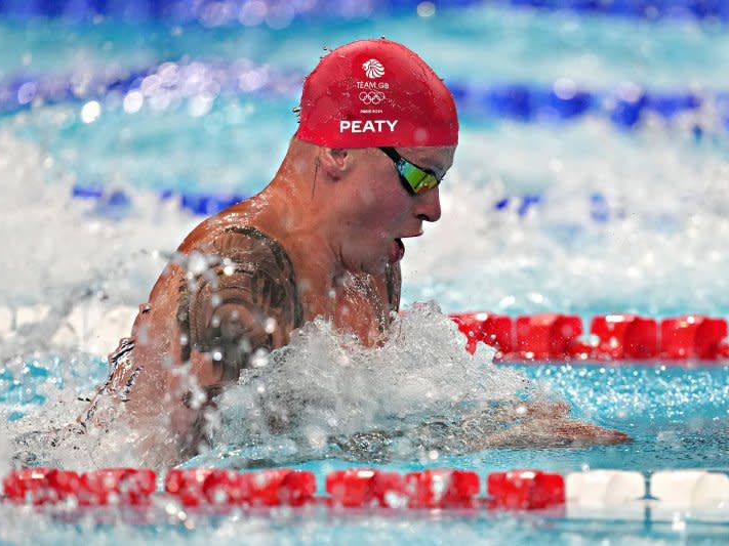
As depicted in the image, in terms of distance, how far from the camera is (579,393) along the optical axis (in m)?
7.59

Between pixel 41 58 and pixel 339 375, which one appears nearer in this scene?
pixel 339 375

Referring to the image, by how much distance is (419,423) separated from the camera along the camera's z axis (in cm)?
552

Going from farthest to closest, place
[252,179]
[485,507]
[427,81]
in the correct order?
1. [252,179]
2. [427,81]
3. [485,507]

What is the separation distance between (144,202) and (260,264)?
9901mm

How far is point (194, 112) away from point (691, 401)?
995 centimetres

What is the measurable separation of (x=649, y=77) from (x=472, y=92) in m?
1.19

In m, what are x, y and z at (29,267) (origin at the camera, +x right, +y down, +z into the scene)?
(-1.52, -0.02, 11.51)

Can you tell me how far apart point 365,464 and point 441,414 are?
2.25 feet

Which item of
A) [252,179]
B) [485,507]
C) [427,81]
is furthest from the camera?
[252,179]

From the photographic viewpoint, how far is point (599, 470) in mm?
4632

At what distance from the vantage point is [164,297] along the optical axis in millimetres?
4965

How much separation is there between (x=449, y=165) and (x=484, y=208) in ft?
29.8

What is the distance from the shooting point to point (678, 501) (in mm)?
4503

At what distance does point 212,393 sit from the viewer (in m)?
4.80

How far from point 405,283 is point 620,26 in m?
6.38

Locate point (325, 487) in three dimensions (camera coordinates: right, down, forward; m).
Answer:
(-0.07, 0.40, 4.70)

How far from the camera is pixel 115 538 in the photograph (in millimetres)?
4297

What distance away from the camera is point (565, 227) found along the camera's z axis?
1433cm

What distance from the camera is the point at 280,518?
446 centimetres

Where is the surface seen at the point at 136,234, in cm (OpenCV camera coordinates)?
(-123, -21, 1372)

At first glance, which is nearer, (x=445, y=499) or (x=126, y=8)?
(x=445, y=499)

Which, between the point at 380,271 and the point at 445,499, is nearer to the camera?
the point at 445,499
